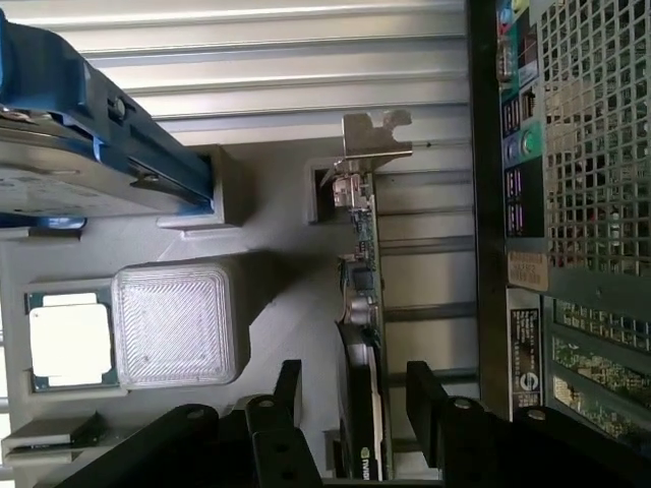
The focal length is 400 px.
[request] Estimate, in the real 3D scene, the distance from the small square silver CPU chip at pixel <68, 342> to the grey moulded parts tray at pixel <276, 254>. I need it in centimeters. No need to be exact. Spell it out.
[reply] twelve centimetres
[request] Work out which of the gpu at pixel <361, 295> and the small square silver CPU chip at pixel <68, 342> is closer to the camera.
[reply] the gpu
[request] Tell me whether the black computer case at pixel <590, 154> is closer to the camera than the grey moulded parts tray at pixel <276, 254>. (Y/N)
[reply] Y
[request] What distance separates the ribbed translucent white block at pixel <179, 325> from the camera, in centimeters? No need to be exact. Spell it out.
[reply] nine centimetres
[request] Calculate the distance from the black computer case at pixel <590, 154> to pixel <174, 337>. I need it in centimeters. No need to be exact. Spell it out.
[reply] fifteen centimetres
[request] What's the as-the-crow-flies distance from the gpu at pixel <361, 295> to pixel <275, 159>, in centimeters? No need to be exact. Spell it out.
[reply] eleven centimetres
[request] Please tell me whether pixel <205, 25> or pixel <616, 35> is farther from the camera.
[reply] pixel <205, 25>
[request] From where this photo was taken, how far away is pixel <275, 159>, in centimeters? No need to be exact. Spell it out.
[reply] twenty-three centimetres
